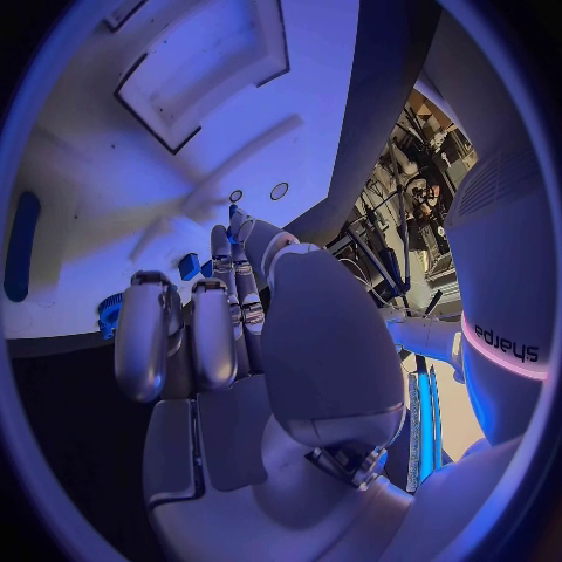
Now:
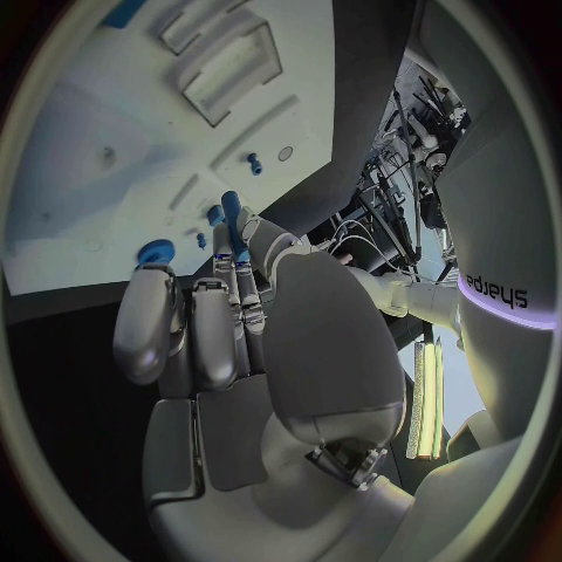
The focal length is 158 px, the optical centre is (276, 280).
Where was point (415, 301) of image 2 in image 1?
[409, 337]
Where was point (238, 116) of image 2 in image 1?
[213, 136]
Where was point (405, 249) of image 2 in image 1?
[395, 281]
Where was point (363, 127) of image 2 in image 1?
[364, 160]
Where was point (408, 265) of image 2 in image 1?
[397, 295]
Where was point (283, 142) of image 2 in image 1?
[278, 176]
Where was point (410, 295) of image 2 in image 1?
[404, 332]
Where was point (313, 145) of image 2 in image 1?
[311, 181]
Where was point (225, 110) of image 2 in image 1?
[194, 126]
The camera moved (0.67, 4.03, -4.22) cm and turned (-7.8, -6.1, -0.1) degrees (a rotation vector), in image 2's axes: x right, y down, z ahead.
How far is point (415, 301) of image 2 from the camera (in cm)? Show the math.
Match in image 1: (409, 337)
Lens distortion: too large to triangulate
Depth by eye ≈ 39.1 cm
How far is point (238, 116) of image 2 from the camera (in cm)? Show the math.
Match in image 1: (213, 136)
Lens distortion: too large to triangulate
Depth by eye ≈ 11.7 cm
